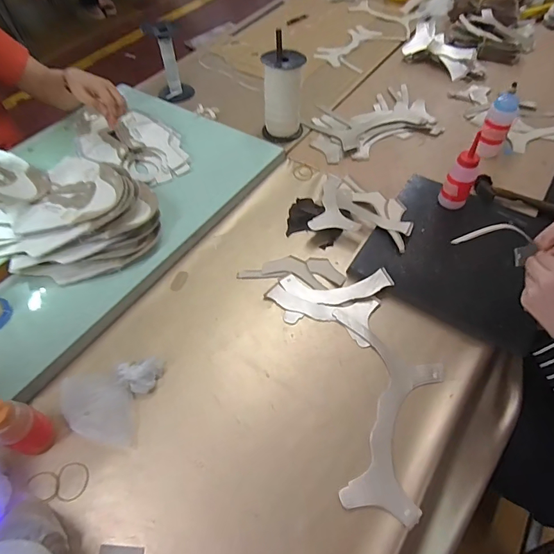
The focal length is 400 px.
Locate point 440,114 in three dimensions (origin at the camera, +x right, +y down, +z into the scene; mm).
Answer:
(410, -406, 993)

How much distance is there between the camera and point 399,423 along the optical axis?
1.828 ft

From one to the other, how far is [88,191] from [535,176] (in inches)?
36.01

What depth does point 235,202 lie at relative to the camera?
82.3 cm

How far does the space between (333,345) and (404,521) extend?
0.247 metres

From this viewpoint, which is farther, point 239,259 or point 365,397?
point 239,259

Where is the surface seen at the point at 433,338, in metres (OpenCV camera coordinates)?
(0.247, 0.098, 0.627)

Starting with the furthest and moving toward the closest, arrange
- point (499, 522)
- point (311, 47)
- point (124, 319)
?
1. point (311, 47)
2. point (499, 522)
3. point (124, 319)

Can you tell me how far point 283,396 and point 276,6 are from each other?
137.6cm

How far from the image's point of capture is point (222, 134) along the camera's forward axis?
2.954ft

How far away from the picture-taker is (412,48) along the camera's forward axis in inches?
43.55

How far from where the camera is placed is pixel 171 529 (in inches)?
19.48

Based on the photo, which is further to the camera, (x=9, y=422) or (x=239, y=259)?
(x=239, y=259)

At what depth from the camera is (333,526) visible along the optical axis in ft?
1.620

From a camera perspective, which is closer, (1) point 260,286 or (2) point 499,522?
(1) point 260,286

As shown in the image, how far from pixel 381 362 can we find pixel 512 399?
21.8 cm

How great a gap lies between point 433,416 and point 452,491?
10.0 centimetres

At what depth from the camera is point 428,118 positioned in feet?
3.221

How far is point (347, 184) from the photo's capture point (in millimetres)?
843

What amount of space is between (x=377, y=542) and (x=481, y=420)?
23.6 cm

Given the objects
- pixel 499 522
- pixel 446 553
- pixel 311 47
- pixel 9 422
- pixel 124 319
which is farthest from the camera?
pixel 311 47

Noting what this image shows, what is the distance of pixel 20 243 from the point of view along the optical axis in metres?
0.685

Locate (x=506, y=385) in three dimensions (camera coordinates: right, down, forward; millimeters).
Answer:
(360, 170, 624)
